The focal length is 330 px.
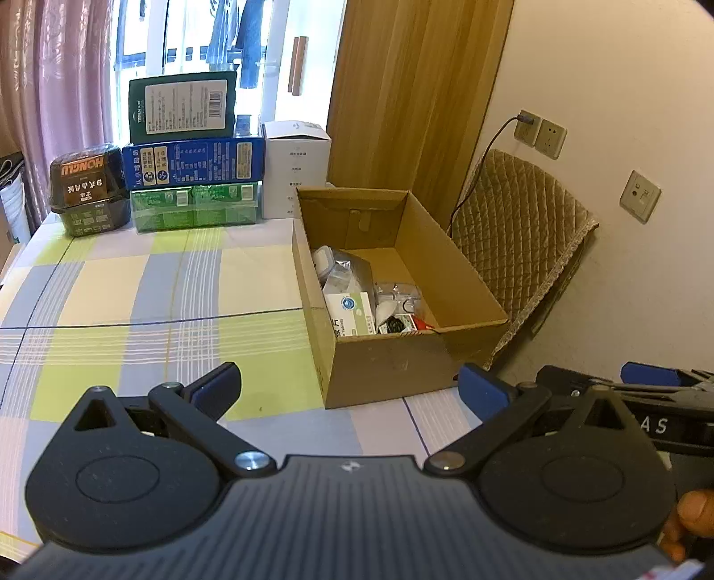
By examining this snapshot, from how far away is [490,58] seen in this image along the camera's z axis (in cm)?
75.8

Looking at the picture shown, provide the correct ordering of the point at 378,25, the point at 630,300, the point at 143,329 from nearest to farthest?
the point at 143,329, the point at 630,300, the point at 378,25

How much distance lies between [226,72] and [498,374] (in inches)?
42.98

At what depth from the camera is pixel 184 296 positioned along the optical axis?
489mm

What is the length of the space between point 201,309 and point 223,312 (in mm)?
36

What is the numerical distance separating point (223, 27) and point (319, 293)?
204.3 centimetres

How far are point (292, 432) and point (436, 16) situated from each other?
96.0 cm

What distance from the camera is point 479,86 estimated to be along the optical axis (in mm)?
817

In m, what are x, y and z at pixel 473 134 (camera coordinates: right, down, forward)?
(0.389, -0.477, 0.929)

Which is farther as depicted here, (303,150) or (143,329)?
(303,150)

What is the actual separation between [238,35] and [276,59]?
728mm

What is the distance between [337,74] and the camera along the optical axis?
0.69m

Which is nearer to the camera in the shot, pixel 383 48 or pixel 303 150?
pixel 303 150

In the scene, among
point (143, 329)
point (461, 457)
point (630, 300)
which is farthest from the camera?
point (630, 300)

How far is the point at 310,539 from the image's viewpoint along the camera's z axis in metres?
0.04

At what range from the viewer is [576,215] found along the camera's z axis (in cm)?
61.4

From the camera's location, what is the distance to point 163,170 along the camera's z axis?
0.53 metres

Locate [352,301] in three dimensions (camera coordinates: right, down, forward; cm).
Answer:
(0.3, 2.2, 42.3)

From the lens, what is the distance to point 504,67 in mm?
768

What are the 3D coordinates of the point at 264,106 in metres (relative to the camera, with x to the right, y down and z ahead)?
(-0.441, -0.913, 1.493)

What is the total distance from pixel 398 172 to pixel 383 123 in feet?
0.54

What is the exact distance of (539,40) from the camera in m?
0.62

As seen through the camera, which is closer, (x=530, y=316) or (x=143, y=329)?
(x=143, y=329)
